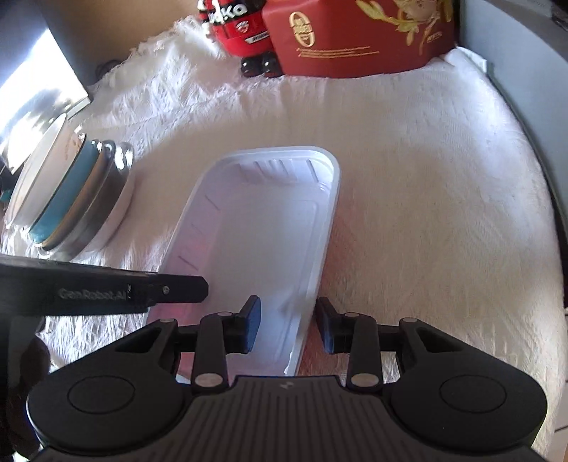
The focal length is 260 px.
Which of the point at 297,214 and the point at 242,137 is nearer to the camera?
the point at 297,214

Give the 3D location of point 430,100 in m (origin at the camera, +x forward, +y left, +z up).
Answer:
(0.226, -0.153, 0.150)

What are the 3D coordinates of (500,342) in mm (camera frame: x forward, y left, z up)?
(122, -138, -66)

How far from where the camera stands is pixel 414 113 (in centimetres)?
22.4

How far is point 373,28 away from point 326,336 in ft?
0.994

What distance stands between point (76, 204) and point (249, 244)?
0.196 m

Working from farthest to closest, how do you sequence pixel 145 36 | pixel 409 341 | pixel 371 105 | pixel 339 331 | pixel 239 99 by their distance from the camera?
1. pixel 145 36
2. pixel 239 99
3. pixel 371 105
4. pixel 339 331
5. pixel 409 341

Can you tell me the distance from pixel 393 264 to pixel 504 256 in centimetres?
8.7

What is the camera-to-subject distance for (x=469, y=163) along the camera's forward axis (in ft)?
0.597

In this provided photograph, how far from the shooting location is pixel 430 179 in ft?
0.623

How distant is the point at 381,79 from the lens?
26.0 centimetres

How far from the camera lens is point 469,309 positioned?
0.462ft

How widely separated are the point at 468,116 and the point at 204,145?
29.6 cm

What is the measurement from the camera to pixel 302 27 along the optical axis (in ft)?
0.753

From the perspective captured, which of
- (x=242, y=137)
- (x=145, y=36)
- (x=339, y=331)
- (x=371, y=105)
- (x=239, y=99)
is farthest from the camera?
(x=145, y=36)

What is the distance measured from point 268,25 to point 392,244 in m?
0.290

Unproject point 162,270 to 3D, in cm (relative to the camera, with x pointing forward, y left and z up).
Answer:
(15.3, 7.9, -1.9)

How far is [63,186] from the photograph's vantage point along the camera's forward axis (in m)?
0.192

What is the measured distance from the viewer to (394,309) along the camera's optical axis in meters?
0.160

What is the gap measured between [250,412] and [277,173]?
0.542 ft

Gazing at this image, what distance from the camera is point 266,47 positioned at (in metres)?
0.279
